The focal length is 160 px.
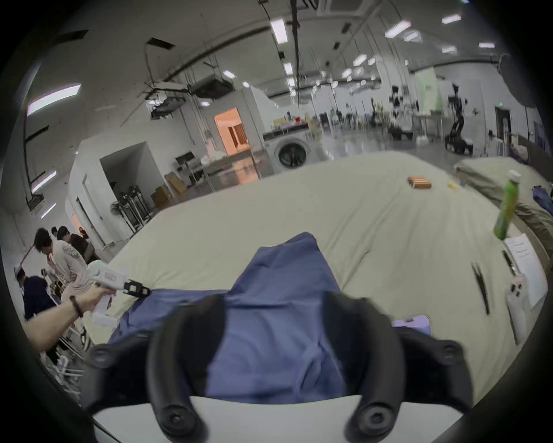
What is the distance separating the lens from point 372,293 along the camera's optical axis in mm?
236

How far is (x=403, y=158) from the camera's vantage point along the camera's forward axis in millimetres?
691

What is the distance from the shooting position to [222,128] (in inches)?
244.77

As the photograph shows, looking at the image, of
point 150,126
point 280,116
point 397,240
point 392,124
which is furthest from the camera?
point 280,116

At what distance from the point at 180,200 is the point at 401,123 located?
21.855 ft

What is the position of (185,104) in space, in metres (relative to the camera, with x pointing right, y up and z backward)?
(-3.744, 4.812, -4.919)

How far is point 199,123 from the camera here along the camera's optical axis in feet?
18.096

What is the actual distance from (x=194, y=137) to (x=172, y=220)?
654.4 centimetres

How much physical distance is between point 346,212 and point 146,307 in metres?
0.674

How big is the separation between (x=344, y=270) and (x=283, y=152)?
1953mm

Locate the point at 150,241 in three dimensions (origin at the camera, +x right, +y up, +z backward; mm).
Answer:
(-734, -115, -763)

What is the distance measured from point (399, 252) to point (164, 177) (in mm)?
6276

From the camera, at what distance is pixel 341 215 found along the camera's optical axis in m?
0.451

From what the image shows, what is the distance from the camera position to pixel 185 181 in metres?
5.586

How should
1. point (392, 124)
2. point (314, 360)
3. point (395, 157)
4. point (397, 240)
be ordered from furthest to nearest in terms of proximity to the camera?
point (392, 124)
point (395, 157)
point (397, 240)
point (314, 360)

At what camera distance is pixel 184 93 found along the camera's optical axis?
13.618 feet

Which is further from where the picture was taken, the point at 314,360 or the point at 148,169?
the point at 148,169

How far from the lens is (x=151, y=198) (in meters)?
4.905

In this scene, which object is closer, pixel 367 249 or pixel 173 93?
pixel 367 249

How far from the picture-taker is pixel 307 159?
1.955m

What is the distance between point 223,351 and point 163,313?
227 mm

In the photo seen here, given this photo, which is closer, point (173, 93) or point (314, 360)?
point (314, 360)

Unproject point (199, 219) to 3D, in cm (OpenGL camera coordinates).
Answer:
(-39.0, 1.2, -77.3)
